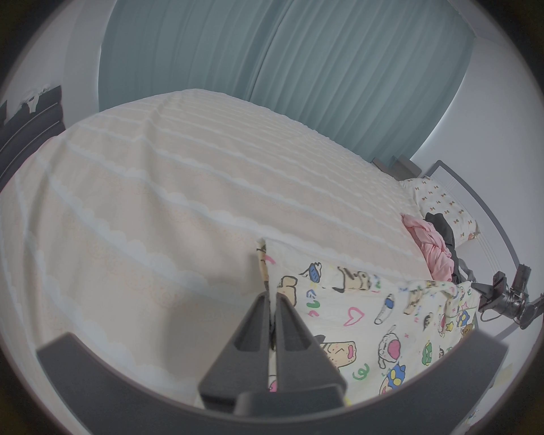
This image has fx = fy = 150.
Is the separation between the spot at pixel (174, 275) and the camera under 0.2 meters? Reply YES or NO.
YES
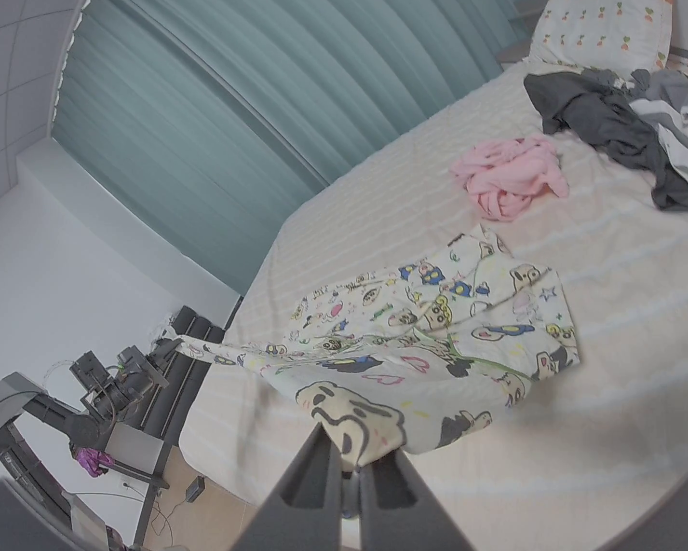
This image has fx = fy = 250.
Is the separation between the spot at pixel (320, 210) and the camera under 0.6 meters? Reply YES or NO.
NO
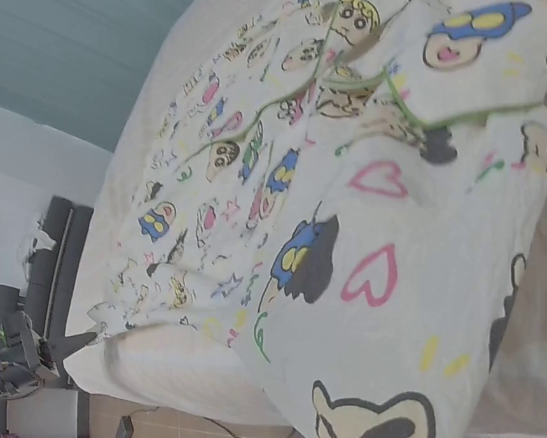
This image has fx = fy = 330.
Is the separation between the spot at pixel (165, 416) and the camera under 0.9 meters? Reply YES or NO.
NO
